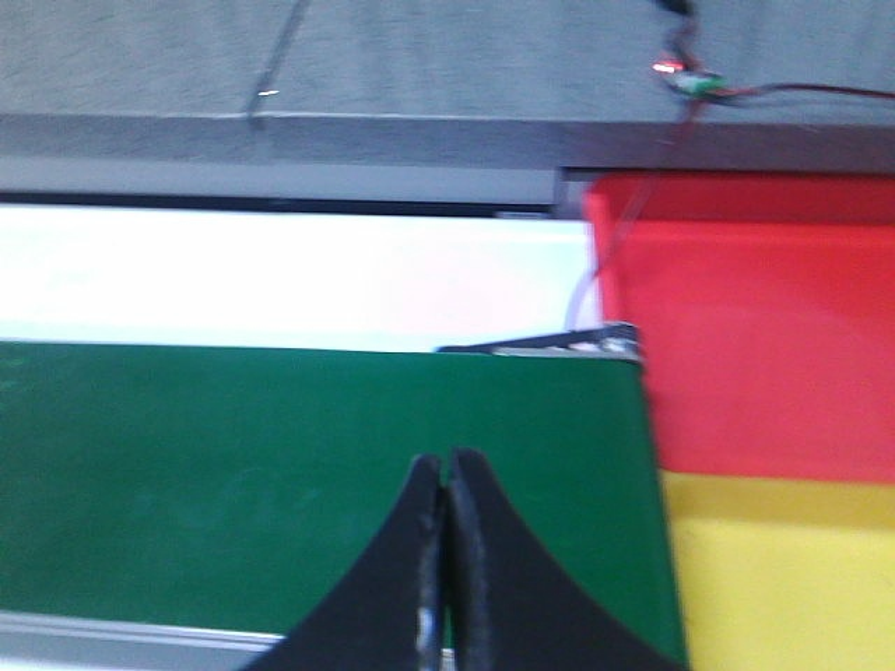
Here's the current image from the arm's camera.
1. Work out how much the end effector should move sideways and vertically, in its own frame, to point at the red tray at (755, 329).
The alignment correction needed for the red tray at (755, 329) in the gripper's own frame is 205 mm to the right and 99 mm down.
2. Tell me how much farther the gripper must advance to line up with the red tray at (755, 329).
The axial distance from the jaws to the red tray at (755, 329) is 337 mm.
